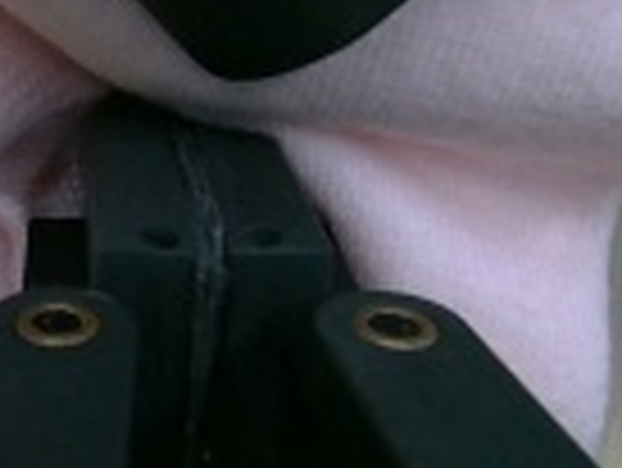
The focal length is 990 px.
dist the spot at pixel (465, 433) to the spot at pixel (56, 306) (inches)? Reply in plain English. ~1.0 inches
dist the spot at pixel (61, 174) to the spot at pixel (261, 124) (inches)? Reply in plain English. ~0.7 inches
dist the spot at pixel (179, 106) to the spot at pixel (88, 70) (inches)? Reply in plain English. ~0.4 inches
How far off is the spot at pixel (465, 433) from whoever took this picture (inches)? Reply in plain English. 2.3 inches, roughly.
